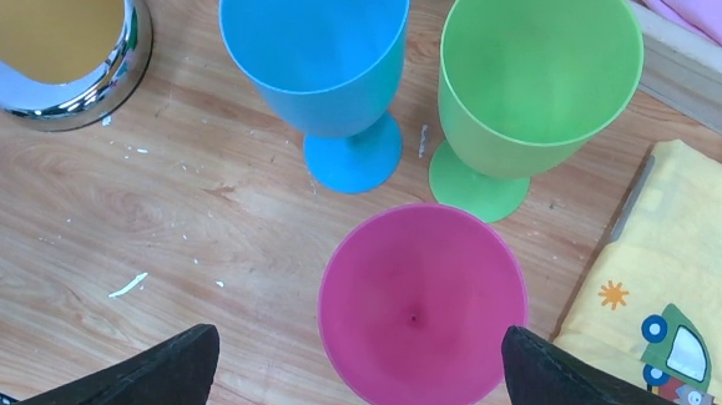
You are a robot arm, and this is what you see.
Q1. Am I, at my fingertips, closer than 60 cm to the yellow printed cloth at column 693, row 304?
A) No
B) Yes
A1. B

